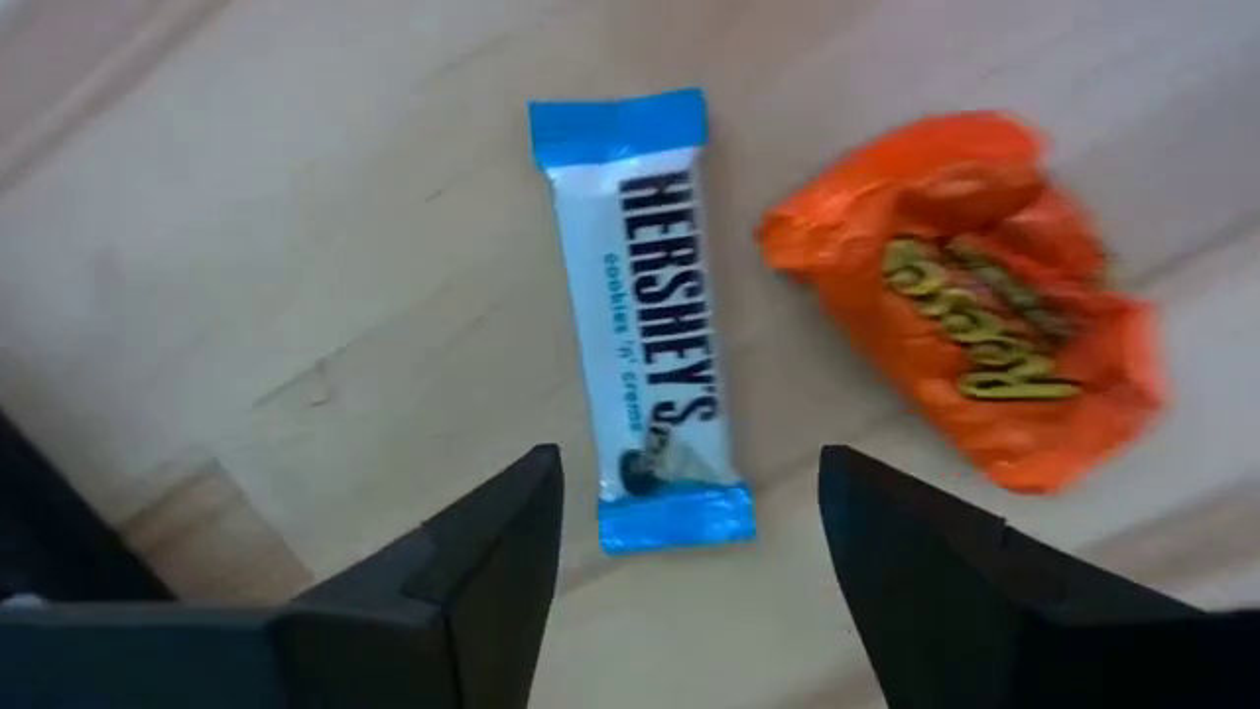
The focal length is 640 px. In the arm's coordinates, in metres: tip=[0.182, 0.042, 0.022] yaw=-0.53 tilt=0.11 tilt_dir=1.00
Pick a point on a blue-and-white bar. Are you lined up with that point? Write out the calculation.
Blue-and-white bar: at (646, 322)
Spot straight below the gripper: (684, 423)
Error right in the picture ≈ -0.008 m
Error up in the picture ≈ 0.021 m
Picture right, in the arm's axes = (cos(yaw), sin(yaw)) = (cos(-0.53), sin(-0.53)) = (0.863, -0.506)
Picture up, in the arm's axes = (-sin(yaw), cos(yaw)) = (0.506, 0.863)
Move = error right · picture right + error up · picture up = -0.008 · (0.863, -0.506) + 0.021 · (0.506, 0.863) = (0.004, 0.022) m
Target = tip + move = (0.182, 0.042) + (0.004, 0.022) = (0.186, 0.064) m
Distance to move = √(0.004² + 0.022²) = 0.022 m
Lined up (within 0.02 m)? 0.022 ≥ 0.02, so no
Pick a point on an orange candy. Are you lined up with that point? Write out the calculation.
Orange candy: at (977, 314)
Spot straight below the gripper: (684, 423)
Error right in the picture ≈ 0.054 m
Error up in the picture ≈ 0.024 m
Picture right, in the arm's axes = (cos(yaw), sin(yaw)) = (cos(-0.53), sin(-0.53)) = (0.863, -0.506)
Picture up, in the arm's axes = (-sin(yaw), cos(yaw)) = (0.506, 0.863)
Move = error right · picture right + error up · picture up = 0.054 · (0.863, -0.506) + 0.024 · (0.506, 0.863) = (0.059, -0.007) m
Target = tip + move = (0.182, 0.042) + (0.059, -0.007) = (0.241, 0.035) m
Distance to move = √(0.059² + (-0.007)²) = 0.059 m
Lined up (within 0.02 m)? 0.059 ≥ 0.02, so no
